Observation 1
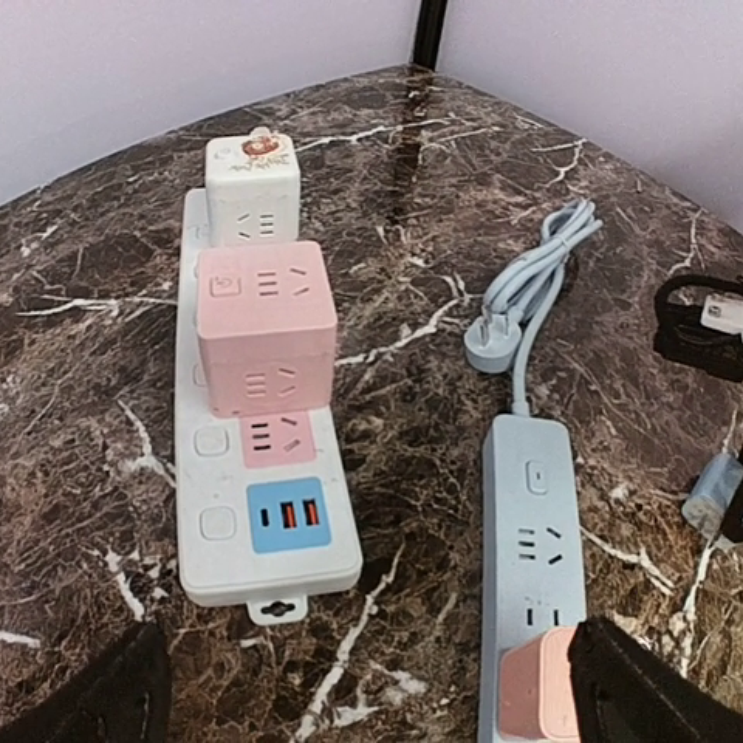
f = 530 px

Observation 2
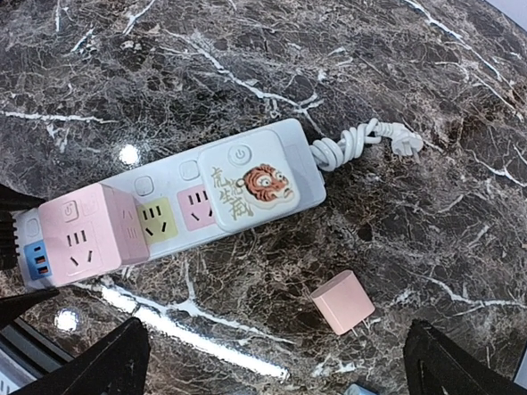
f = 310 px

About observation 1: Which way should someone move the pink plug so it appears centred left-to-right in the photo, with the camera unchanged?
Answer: Left
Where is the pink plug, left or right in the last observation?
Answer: Left
